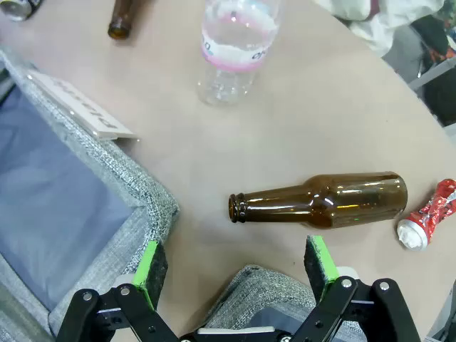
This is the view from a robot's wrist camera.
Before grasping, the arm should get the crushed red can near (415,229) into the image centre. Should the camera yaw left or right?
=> right
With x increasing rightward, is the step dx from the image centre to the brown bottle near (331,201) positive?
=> yes
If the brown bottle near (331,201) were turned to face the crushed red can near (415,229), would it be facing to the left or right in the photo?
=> right
